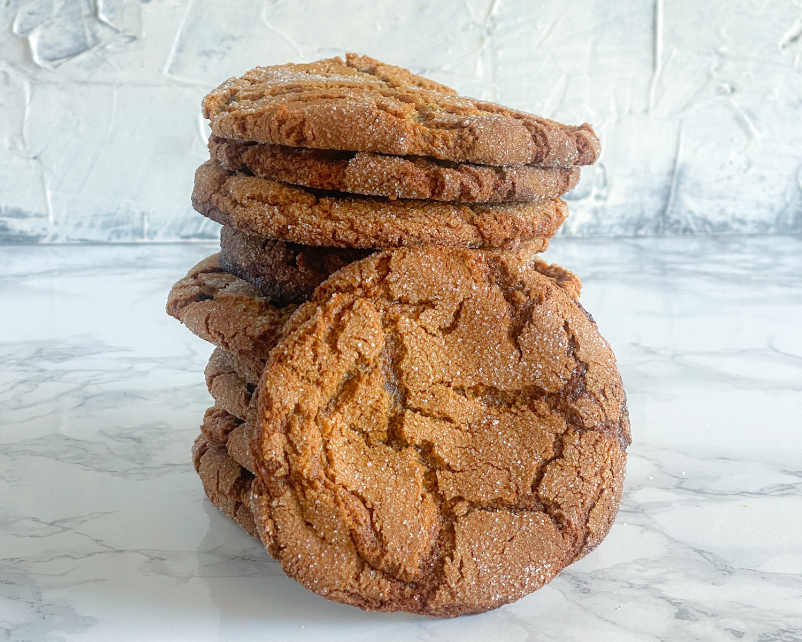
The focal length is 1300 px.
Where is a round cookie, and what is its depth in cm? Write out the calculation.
Pixel: (386, 115)
Opposite edges: (209, 96), (598, 144)
Size in the image = √((598 - 209)² + (144 - 96)²) = 392 px
Actual size ≈ 9.0 cm
Distance from the camera = focal length · actual size / size in the image = 1300 · 9.0 / 392 = 29.8 cm
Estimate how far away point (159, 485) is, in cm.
34.2
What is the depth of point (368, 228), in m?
0.29
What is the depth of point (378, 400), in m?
0.28
